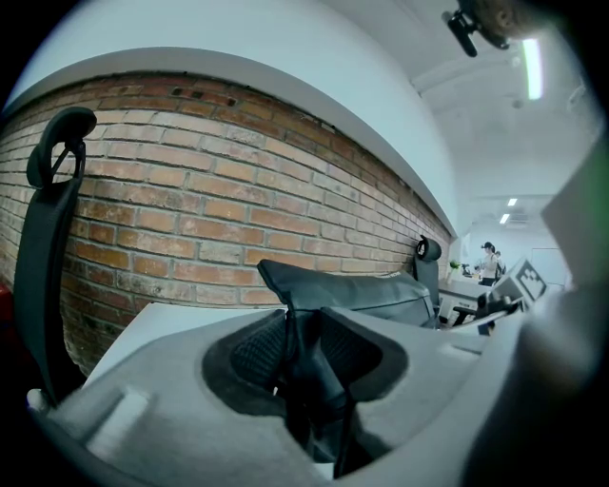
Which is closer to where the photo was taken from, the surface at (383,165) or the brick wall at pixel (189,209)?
the brick wall at pixel (189,209)
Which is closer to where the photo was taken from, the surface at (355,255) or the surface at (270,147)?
the surface at (270,147)
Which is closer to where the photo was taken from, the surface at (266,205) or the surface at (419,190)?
the surface at (266,205)
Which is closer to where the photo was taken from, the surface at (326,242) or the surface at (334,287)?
the surface at (334,287)
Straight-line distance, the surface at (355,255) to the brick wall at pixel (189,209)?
~59.9 cm
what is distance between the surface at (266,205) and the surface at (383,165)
~68.0 cm
